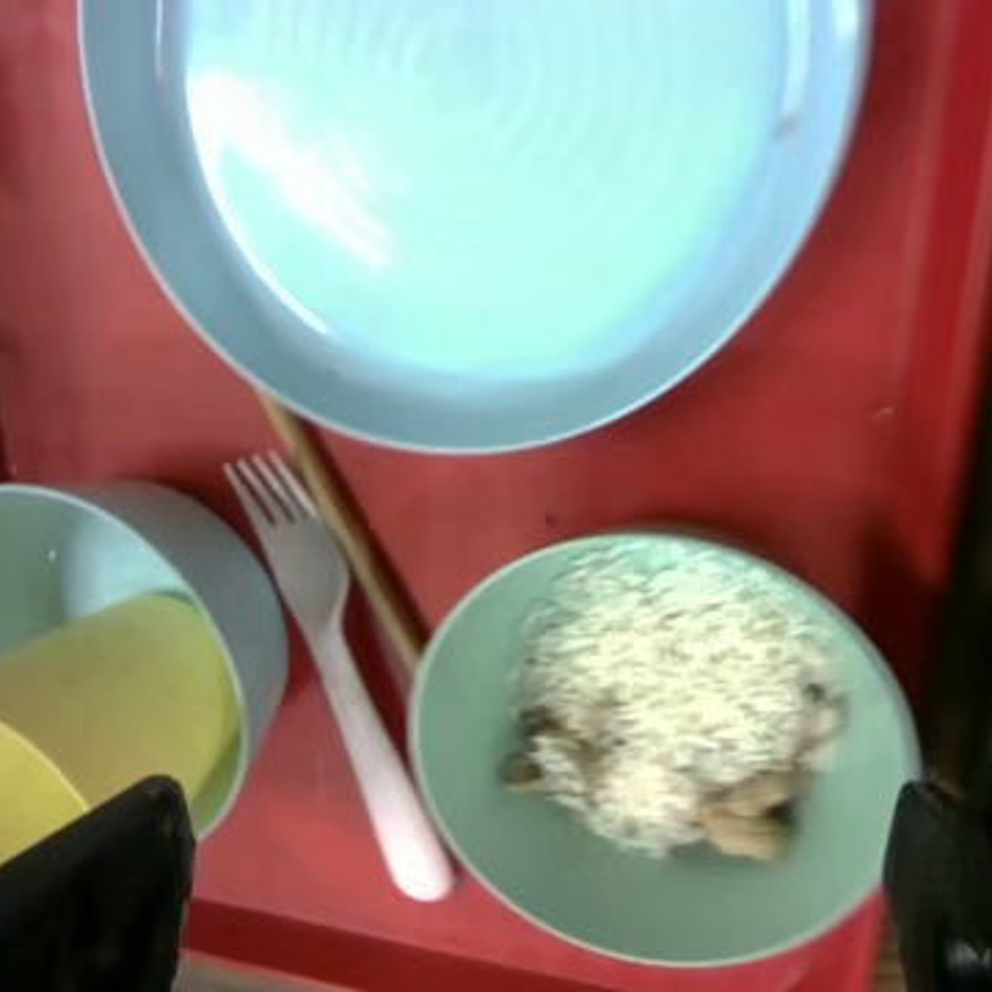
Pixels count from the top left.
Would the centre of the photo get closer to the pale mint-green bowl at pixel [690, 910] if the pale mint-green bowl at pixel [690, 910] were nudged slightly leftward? Yes
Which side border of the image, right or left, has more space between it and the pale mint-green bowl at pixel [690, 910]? Left
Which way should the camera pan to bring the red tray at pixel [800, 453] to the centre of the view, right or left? Right
